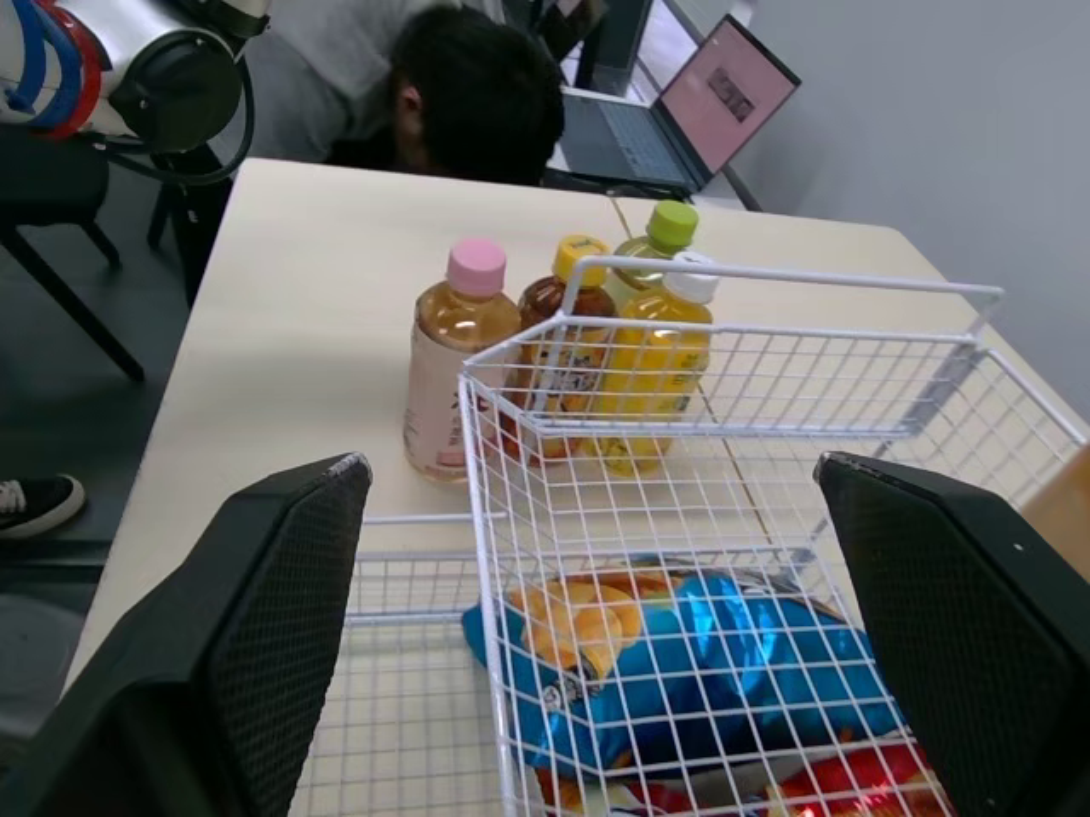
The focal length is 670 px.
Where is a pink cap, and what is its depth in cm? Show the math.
Position in the image: (474, 268)
Edges: (448, 267), (504, 267)
Apparent span = 504 - 448 = 56 px
Actual span ≈ 3.0 cm
Distance = focal length · actual span / apparent span = 670 · 3.0 / 56 = 35.9 cm
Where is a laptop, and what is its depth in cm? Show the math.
Position in the image: (675, 143)
Edges: (573, 171), (786, 68)
Apparent span = √((786 - 573)² + (171 - 68)²) = 237 px
Actual span ≈ 42.5 cm
Distance = focal length · actual span / apparent span = 670 · 42.5 / 237 = 120.1 cm
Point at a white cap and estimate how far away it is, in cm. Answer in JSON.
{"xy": [694, 288], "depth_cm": 38.5}
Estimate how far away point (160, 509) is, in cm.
38.3
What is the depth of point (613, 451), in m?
0.45
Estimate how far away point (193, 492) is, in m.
0.40
